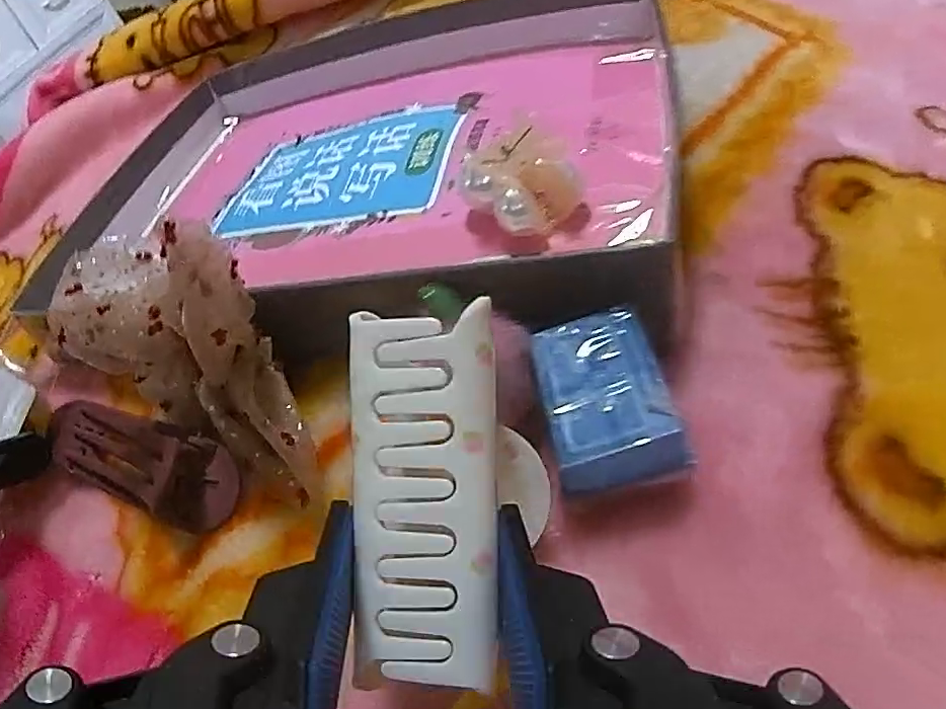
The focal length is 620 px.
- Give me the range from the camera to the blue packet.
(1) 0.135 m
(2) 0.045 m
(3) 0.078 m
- (1)
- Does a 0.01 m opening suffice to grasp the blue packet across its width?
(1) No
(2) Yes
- (1)
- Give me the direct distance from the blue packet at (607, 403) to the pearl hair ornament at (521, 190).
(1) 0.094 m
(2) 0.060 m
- (1)
